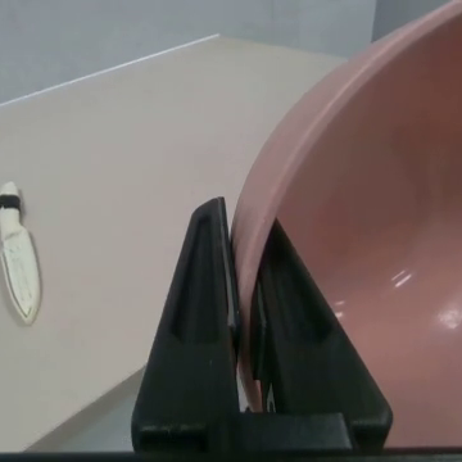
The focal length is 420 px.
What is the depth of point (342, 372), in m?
0.07
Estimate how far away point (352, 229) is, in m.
0.14
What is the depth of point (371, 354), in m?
0.15
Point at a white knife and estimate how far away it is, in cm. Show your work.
Location: (19, 263)
Edges: (2, 256), (33, 250)
Span in the image = √((33 - 2)² + (256 - 250)²) = 32 px
Actual span ≈ 2.5 cm
Distance from the camera = focal length · actual span / span in the image = 420 · 2.5 / 32 = 32.8 cm
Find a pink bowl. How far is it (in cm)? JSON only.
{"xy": [430, 177], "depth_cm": 14.4}
